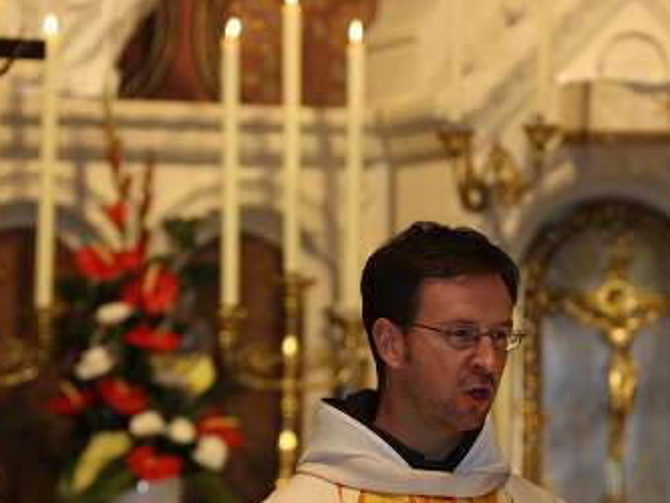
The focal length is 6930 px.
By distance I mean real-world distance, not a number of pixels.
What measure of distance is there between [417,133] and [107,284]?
48.4 inches

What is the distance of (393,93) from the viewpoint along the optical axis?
19.0 metres

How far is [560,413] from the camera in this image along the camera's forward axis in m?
18.6

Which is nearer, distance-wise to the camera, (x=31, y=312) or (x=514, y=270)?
(x=514, y=270)

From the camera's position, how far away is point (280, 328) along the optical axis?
62.8 ft

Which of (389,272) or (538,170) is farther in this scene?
(538,170)

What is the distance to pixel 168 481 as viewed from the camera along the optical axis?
1780 centimetres

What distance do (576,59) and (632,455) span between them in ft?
3.89

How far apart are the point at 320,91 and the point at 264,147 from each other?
144cm

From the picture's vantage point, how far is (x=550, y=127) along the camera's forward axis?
56.8 ft

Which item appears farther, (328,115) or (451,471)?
(328,115)

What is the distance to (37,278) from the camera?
1735 centimetres

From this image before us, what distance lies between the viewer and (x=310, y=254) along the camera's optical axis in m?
19.1

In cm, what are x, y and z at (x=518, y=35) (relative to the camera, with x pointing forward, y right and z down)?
(1800, 48, -56)

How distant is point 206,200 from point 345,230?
1266 mm

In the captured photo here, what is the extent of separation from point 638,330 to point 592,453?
1.16ft

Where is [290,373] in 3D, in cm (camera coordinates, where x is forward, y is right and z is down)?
(1786, -11, 31)

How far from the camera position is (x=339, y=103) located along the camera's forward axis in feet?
66.4

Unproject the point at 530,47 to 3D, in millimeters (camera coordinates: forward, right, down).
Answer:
(17892, 504, -527)

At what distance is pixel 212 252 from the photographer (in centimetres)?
1924

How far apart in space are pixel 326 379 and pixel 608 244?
2.76 ft
